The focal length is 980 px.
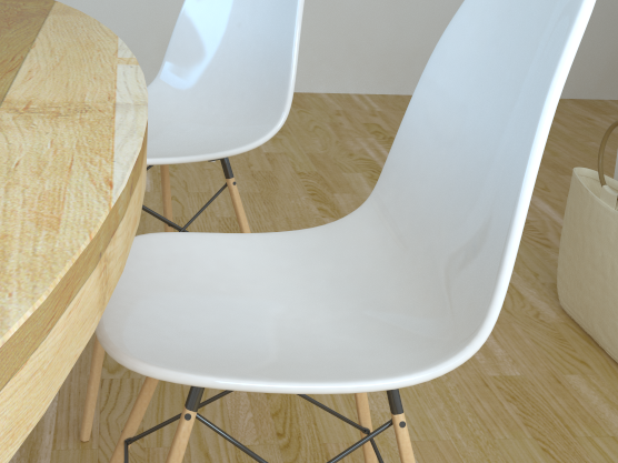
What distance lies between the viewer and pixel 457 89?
121cm

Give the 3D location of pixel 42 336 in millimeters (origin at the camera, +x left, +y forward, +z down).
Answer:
(136, 507, 54)

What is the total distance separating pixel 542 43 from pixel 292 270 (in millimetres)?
432

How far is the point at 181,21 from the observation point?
6.61ft

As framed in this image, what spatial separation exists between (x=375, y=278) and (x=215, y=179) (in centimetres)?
193

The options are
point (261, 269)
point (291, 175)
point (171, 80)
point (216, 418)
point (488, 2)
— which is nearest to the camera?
point (488, 2)

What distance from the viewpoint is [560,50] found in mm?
957

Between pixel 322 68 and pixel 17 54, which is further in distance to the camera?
pixel 322 68

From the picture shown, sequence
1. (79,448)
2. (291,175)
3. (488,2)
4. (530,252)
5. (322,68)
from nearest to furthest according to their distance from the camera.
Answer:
(488,2) → (79,448) → (530,252) → (291,175) → (322,68)

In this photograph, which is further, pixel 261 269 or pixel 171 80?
pixel 171 80

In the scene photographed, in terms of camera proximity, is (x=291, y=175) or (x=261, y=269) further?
(x=291, y=175)

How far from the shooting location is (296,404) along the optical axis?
1.87 m

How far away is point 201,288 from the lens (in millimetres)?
1204

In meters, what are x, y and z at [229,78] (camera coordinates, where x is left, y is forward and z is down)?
(0.16, 1.93, -0.30)

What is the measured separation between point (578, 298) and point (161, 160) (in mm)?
1070

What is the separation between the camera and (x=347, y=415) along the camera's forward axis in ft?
6.07

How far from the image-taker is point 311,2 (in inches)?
170

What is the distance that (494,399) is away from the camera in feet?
6.40

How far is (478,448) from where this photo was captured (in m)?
1.79

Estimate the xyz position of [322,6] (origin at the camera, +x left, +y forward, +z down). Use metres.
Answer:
(-0.07, 4.33, -1.00)

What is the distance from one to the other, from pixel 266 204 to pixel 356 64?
1.70 m

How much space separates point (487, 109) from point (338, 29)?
3319mm

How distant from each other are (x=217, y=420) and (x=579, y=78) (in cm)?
338
